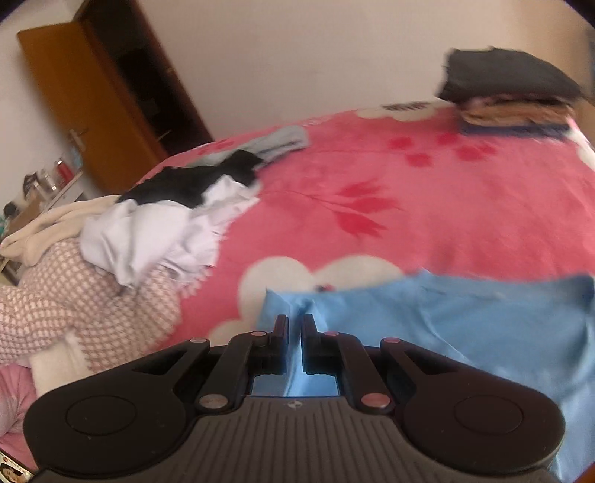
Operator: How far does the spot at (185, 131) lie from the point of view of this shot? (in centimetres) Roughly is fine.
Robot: 209 centimetres
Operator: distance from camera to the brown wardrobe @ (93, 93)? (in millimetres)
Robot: 1484 millimetres
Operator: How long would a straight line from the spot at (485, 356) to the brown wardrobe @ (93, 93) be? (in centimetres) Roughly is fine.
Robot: 258 centimetres
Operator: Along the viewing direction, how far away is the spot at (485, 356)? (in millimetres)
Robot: 176 millimetres
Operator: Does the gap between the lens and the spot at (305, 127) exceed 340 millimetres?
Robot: yes
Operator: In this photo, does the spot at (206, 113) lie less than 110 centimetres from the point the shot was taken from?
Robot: no
